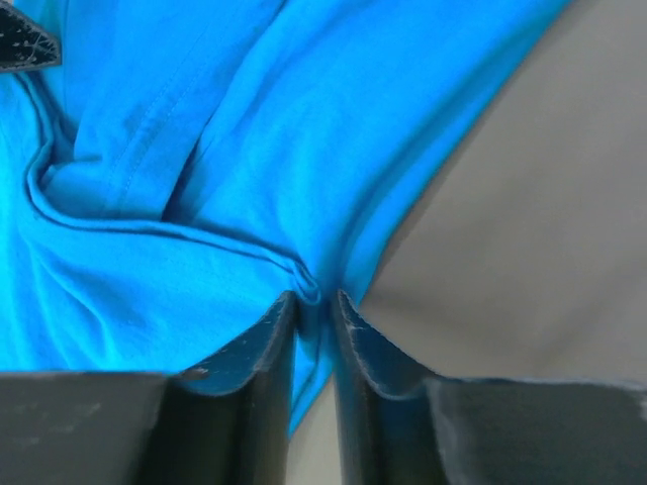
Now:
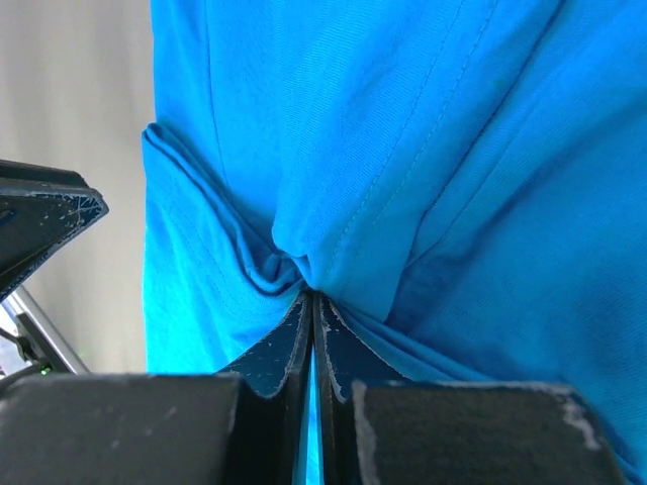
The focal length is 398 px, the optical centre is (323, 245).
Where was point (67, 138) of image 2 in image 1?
out of view
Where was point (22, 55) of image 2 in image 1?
out of view
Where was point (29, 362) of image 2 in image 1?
out of view
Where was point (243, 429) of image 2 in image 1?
on the gripper
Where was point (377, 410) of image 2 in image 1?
on the gripper
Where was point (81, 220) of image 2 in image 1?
moved
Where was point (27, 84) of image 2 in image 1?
out of view
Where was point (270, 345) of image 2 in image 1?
on the gripper
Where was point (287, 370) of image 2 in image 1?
on the gripper
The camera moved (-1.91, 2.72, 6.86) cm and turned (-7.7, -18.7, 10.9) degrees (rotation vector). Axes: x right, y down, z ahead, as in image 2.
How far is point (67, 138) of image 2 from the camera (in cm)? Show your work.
Match in image 1: out of view, so can't triangulate
Estimated depth ≈ 26.3 cm
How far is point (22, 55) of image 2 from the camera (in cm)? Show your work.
Match in image 1: out of view, so can't triangulate
Estimated depth ≈ 26.6 cm
